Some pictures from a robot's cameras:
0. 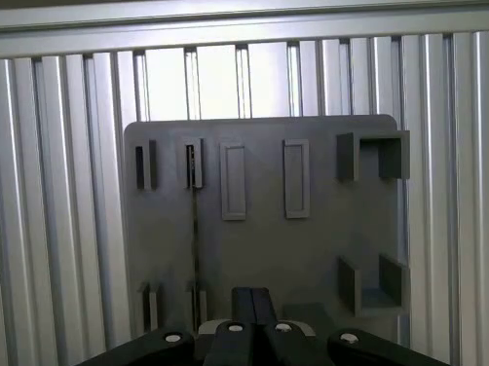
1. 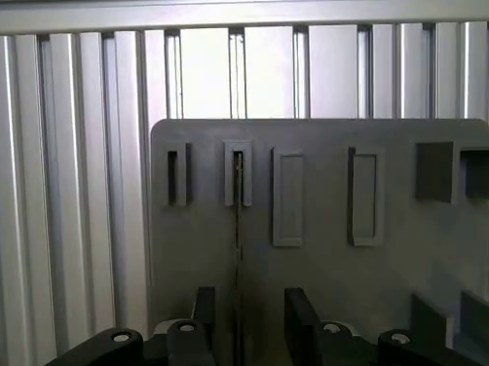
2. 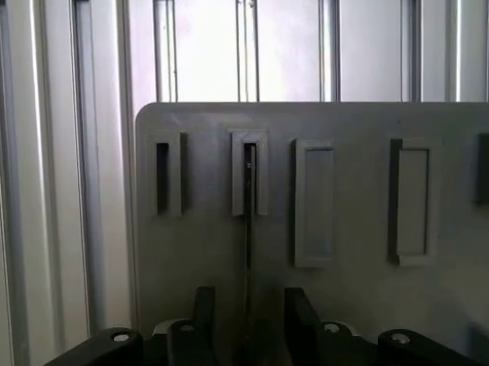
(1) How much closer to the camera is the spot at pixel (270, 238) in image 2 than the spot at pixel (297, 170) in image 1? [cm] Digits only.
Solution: 4.4
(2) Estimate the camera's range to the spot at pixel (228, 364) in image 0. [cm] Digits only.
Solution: 8.7
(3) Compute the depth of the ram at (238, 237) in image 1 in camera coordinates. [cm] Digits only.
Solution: 23.4
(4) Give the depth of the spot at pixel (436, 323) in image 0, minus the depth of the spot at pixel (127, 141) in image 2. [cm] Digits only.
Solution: 13.3
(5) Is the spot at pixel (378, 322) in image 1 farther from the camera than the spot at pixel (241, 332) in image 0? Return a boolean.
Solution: true
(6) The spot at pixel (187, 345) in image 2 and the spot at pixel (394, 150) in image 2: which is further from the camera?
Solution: spot at pixel (394, 150) in image 2
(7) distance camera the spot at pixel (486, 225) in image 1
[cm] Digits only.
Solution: 24.5
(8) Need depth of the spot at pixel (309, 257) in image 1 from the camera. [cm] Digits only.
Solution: 23.7
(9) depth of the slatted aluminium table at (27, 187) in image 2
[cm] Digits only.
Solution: 18.1
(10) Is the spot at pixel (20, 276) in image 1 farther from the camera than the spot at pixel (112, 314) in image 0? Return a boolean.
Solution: false
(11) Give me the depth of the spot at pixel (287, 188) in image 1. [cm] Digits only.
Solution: 22.7
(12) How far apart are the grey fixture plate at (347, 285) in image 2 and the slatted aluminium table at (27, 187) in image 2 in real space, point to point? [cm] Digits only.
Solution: 16.3
